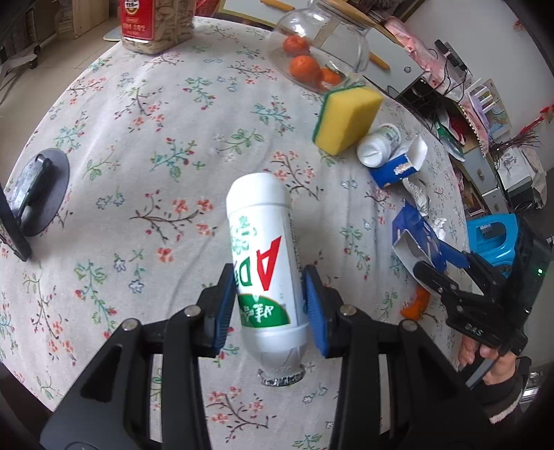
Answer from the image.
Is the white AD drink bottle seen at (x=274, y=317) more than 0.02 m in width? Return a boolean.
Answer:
true
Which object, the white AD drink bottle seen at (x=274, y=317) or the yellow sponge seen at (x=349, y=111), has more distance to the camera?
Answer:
yellow sponge
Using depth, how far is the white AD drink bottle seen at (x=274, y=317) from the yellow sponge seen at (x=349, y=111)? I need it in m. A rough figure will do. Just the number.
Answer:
0.16
